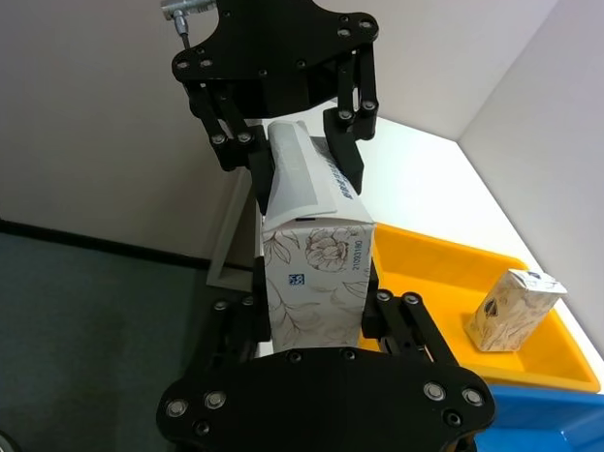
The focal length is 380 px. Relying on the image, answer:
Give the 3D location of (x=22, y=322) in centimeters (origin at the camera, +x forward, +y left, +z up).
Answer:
(94.5, 70.0, -24.3)

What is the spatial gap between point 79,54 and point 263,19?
0.790m

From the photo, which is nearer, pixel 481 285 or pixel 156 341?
pixel 481 285

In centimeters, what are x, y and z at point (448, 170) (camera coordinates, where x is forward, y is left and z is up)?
(80.7, -31.0, 11.7)

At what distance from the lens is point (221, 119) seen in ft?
0.505

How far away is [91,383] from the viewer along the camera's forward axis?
891 mm

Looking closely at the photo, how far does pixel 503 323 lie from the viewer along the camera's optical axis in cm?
43.0

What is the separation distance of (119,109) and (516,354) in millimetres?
887

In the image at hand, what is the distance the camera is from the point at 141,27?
739 mm

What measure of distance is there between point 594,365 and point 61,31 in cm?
105.5

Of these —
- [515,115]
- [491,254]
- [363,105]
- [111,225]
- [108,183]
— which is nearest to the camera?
[363,105]

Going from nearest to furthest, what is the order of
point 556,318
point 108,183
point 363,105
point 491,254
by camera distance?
1. point 363,105
2. point 556,318
3. point 491,254
4. point 108,183

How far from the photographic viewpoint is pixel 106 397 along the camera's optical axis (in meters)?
0.878

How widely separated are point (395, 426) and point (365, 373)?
18mm

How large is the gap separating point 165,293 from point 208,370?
1069 millimetres

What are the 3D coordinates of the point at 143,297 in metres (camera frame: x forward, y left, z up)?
(1.090, 0.454, -0.206)

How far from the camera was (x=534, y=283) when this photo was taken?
0.410m

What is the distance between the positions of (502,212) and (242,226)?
0.681 m

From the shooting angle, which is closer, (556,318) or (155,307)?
(556,318)

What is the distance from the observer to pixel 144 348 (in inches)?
38.78

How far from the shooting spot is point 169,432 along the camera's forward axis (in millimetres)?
98

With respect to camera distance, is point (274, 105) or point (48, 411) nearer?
point (274, 105)

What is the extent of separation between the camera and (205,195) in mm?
1035
